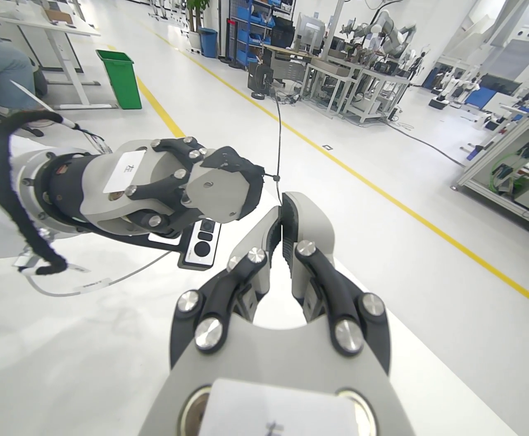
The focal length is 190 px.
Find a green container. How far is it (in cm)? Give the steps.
Location: (118, 64)
Edges: (110, 82), (134, 72)
Size in the image = √((134 − 110)² + (82 − 72)²) = 26 px
Real size ≈ 24.5 cm
Depth = focal length × real size / size in the image = 190 × 24.5 / 26 = 179.0 cm
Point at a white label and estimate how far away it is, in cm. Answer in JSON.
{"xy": [124, 173], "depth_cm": 13.4}
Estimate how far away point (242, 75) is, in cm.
410.1
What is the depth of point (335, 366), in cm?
5.2
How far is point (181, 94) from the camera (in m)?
2.660
